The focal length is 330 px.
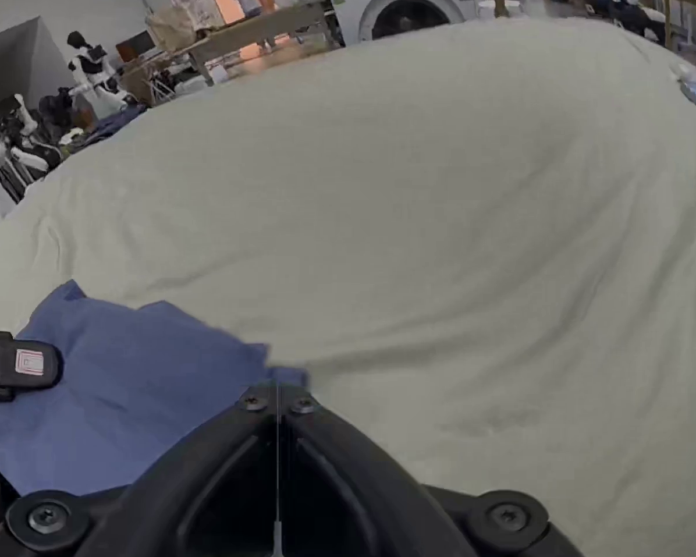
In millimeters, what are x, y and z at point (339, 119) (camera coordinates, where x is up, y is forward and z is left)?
(217, 422, 5)

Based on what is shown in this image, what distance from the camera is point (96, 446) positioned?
15.9cm

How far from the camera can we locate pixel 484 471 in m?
0.14

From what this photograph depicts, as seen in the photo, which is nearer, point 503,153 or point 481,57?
point 503,153

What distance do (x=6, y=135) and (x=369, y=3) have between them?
3148 mm

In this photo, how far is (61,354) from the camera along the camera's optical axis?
0.21 m

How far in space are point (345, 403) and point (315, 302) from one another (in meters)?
0.08

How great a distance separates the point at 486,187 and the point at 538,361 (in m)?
0.16

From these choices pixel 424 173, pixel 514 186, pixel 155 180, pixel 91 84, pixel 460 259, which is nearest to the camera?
pixel 460 259

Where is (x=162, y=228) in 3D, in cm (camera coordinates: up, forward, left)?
(5.5, 33.8, 21.3)

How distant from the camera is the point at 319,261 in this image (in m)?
0.25

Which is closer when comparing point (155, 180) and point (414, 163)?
point (414, 163)

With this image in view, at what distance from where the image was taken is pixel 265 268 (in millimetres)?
260

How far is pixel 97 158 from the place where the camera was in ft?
2.26

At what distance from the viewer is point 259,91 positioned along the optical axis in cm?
65.8

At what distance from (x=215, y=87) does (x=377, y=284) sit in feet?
3.31

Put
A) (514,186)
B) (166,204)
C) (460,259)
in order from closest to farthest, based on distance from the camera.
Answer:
1. (460,259)
2. (514,186)
3. (166,204)

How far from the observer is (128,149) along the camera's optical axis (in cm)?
63.9

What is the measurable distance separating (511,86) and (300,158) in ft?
1.05

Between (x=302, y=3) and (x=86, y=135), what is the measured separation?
1058mm

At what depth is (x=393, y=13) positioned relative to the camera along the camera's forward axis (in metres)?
1.05

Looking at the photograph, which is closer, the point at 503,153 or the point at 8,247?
the point at 503,153

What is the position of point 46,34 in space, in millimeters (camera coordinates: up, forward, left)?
(3389, 2311, 4054)
